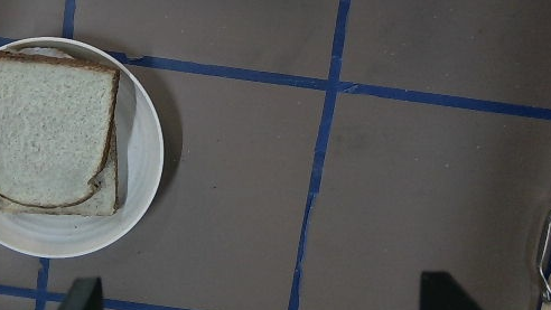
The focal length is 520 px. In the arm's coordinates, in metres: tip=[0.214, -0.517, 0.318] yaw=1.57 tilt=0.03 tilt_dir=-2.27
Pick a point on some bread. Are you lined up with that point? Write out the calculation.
Bread: pixel (49, 106)
Going straight down, the gripper lands at: (241, 135)
Gap right in the picture ~ -0.163 m
Gap up in the picture ~ 0.033 m
Picture right, in the arm's axes = (cos(yaw), sin(yaw)) = (cos(1.57), sin(1.57)) = (0.001, 1.000)
Picture up, in the arm's axes = (-sin(yaw), cos(yaw)) = (-1.000, 0.001)
Move = gap right * picture right + gap up * picture up = -0.163 * (0.001, 1.000) + 0.033 * (-1.000, 0.001) = (-0.033, -0.163) m
Goal = tip + move = (0.214, -0.517) + (-0.033, -0.163) = (0.181, -0.680) m
Length of the move = sqrt((-0.033)**2 + (-0.163)**2) = 0.166 m
Lined up (within 0.02 m)? 0.166 >= 0.02, so no
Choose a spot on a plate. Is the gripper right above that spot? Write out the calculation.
Plate: pixel (36, 235)
Going straight down, the gripper lands at: (241, 135)
Gap right in the picture ~ -0.193 m
Gap up in the picture ~ -0.091 m
Picture right, in the arm's axes = (cos(yaw), sin(yaw)) = (cos(1.57), sin(1.57)) = (0.001, 1.000)
Picture up, in the arm's axes = (-sin(yaw), cos(yaw)) = (-1.000, 0.001)
Move = gap right * picture right + gap up * picture up = -0.193 * (0.001, 1.000) + (-0.091) * (-1.000, 0.001) = (0.091, -0.193) m
Goal = tip + move = (0.214, -0.517) + (0.091, -0.193) = (0.305, -0.710) m
Length of the move = sqrt(0.091**2 + (-0.193)**2) = 0.213 m
Lined up (within 0.02 m)? 0.213 >= 0.02, so no
